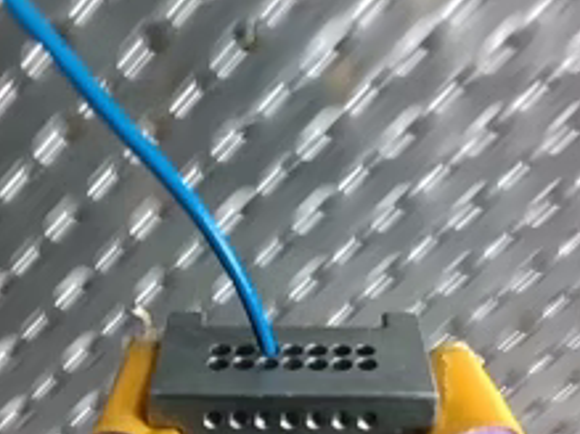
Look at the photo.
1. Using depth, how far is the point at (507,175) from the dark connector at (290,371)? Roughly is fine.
My estimate is 10 centimetres.
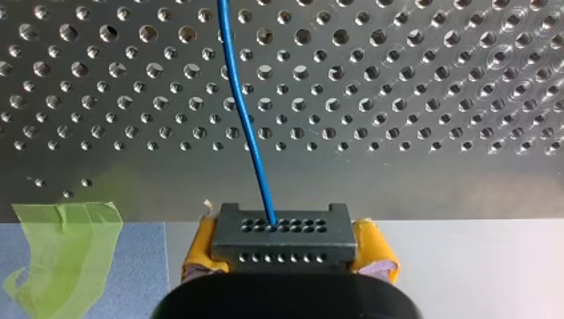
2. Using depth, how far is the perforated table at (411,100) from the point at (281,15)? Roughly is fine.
My estimate is 9 centimetres.
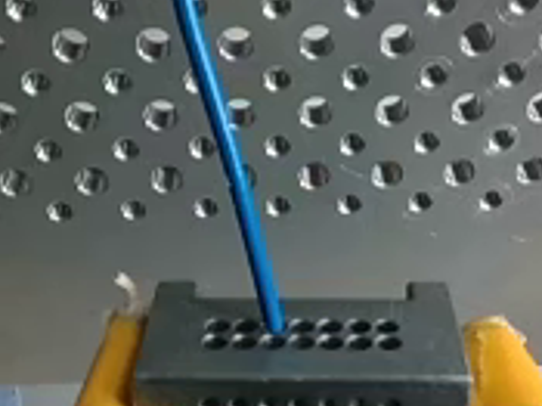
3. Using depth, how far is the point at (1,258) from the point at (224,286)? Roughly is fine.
My estimate is 6 centimetres.
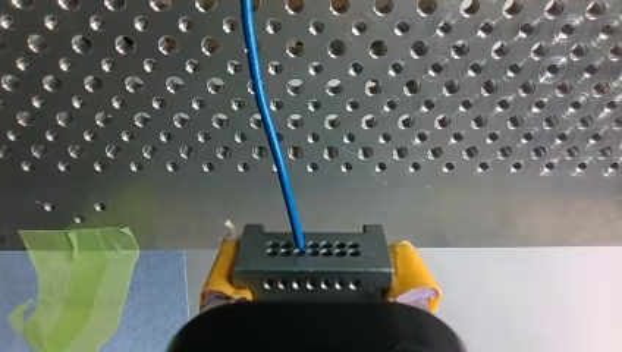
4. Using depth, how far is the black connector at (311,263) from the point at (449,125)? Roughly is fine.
My estimate is 16 centimetres.
